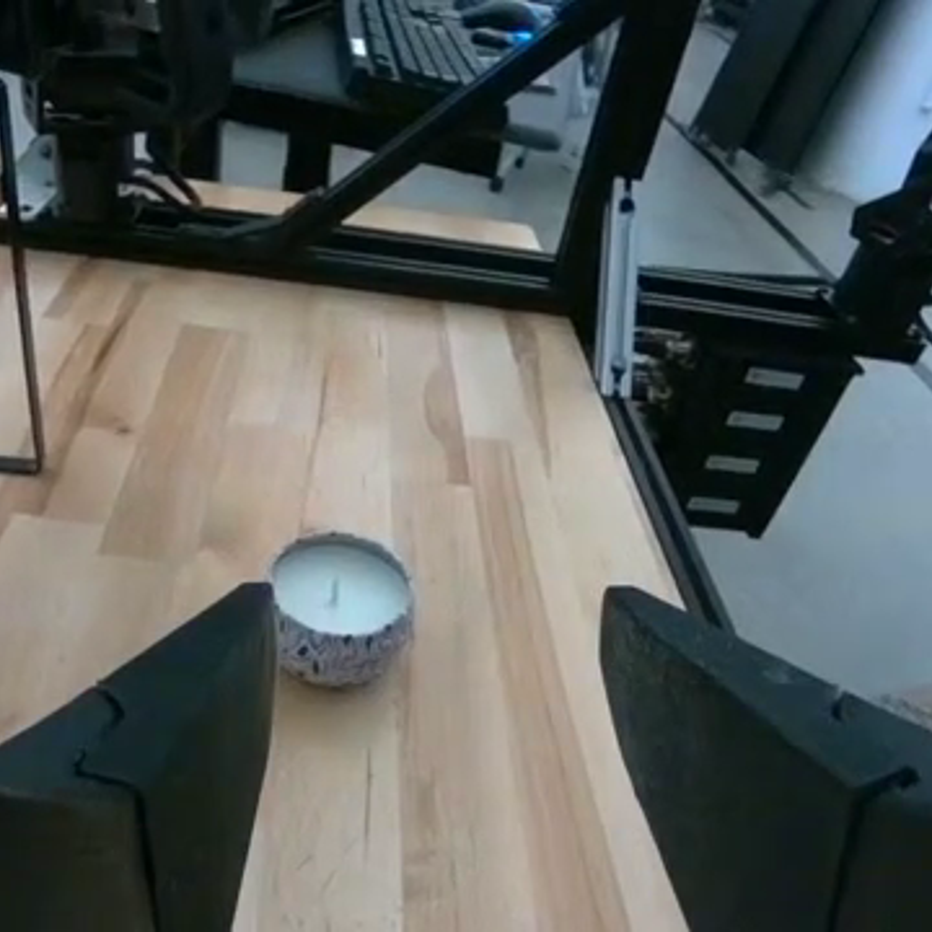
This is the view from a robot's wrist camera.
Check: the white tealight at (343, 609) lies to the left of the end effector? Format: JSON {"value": true}
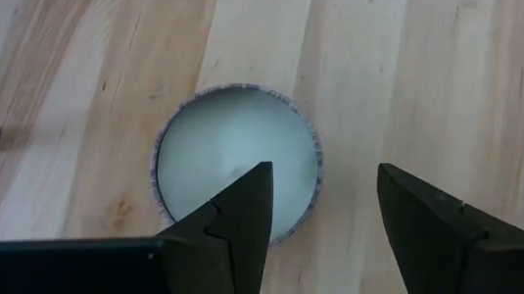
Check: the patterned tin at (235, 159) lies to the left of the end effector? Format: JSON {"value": true}
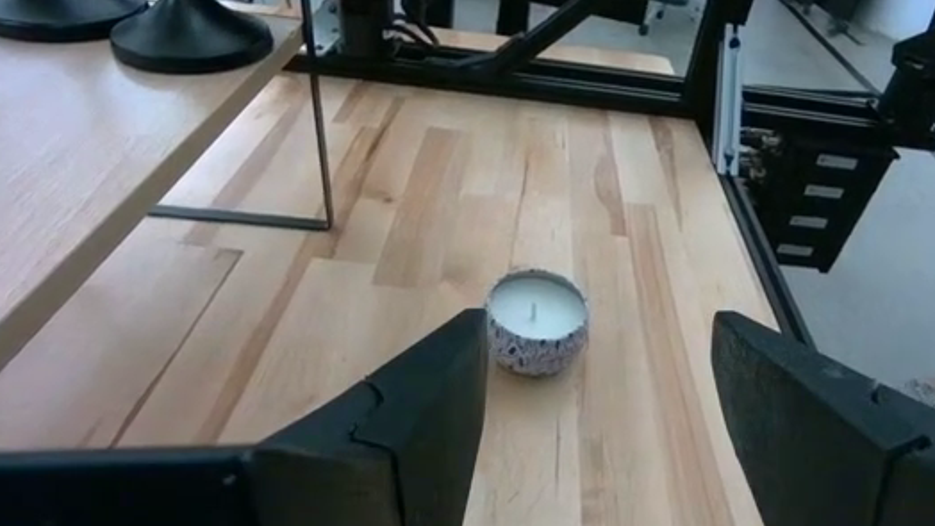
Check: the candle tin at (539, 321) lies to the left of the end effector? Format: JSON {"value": true}
